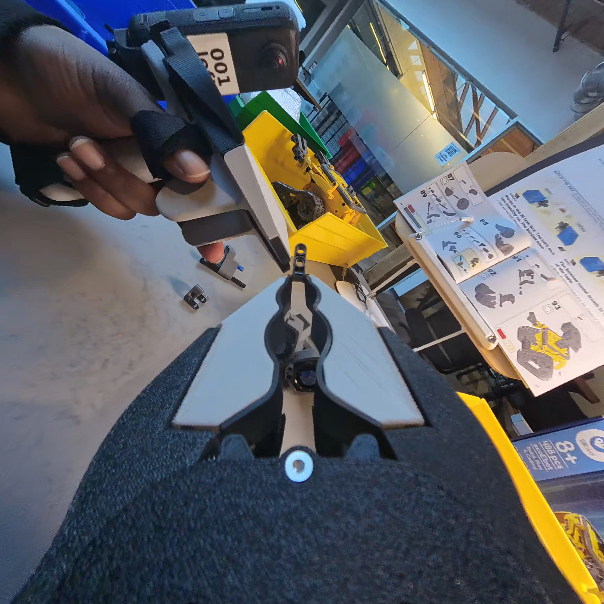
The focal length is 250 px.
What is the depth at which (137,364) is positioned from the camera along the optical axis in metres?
0.17

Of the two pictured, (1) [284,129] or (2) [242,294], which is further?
(1) [284,129]

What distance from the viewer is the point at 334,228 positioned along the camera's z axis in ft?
1.24

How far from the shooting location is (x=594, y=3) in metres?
2.68

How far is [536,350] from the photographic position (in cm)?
36.2

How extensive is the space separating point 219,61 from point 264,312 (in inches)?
7.68

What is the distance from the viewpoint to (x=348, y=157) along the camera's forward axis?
15.789 ft

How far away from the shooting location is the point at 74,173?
0.484 feet

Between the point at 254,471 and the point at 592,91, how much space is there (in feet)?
13.16

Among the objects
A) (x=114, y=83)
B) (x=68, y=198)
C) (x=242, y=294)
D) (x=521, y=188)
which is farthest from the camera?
(x=521, y=188)

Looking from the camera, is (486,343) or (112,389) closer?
(112,389)

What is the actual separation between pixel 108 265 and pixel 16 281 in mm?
50

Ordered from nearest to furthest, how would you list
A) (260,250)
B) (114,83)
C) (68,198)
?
(114,83)
(68,198)
(260,250)

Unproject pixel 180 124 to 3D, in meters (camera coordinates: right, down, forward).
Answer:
(-0.062, -0.090, 0.129)

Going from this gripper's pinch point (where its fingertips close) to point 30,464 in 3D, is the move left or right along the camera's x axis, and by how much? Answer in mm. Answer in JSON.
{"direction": "left", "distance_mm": 121}

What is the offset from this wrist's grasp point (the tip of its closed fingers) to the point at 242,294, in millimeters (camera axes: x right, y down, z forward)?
(-66, 6, 127)

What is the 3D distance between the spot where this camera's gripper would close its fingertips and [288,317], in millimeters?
97

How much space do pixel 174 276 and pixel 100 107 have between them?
12.2 cm

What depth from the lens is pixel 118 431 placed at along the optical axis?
61 millimetres

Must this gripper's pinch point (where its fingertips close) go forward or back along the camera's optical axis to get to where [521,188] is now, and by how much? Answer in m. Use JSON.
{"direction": "forward", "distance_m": 0.264}

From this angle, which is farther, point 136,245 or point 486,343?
point 486,343

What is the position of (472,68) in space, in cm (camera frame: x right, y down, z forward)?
(229.1, -313.2, 340.2)

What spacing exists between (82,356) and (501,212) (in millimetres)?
559

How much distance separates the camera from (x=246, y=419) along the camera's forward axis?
6.5 centimetres

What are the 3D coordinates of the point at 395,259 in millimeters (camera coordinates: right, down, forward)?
(945, -435, 2566)

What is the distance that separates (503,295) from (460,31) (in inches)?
205.93

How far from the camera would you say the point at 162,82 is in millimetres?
137
